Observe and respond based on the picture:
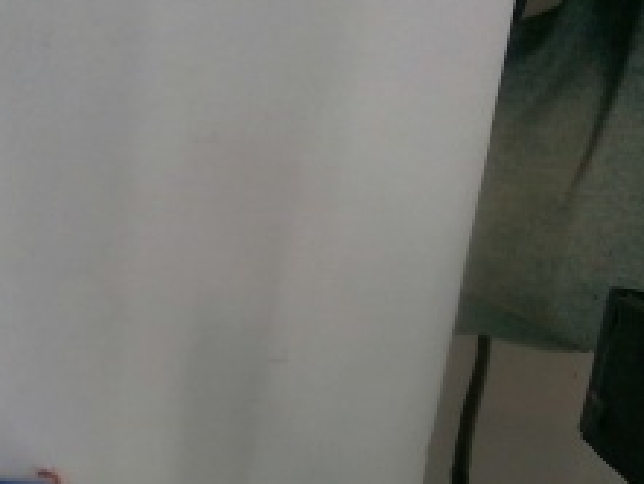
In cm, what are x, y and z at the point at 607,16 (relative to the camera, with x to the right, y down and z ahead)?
(14.6, -11.7, 36.9)

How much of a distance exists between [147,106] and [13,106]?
43 millimetres

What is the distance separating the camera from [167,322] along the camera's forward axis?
21.8 cm

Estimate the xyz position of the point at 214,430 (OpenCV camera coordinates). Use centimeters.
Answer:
(-4.1, 7.1, 23.1)

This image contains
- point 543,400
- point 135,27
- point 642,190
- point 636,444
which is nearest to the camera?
point 636,444

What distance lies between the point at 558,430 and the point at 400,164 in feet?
2.936

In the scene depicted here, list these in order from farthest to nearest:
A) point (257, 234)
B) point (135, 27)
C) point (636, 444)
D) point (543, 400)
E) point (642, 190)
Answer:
point (543, 400), point (642, 190), point (257, 234), point (135, 27), point (636, 444)

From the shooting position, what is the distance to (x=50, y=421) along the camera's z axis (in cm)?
22.1

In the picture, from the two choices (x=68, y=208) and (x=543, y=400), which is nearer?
(x=68, y=208)

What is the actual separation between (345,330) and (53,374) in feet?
0.352

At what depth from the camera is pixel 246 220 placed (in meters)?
0.213

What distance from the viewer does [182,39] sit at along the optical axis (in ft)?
0.643

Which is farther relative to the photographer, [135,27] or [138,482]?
[138,482]

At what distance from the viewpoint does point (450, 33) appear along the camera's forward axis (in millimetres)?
208

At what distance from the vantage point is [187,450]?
0.232 metres

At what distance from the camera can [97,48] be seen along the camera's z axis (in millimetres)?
192

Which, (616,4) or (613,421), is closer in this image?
(613,421)

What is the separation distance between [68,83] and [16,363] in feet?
0.333

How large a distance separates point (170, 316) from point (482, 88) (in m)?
0.126

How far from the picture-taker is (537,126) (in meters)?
0.353

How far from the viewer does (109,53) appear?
19.3 cm

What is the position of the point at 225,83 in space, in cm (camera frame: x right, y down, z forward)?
(-3.1, -5.0, 20.1)

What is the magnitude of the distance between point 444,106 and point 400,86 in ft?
0.051
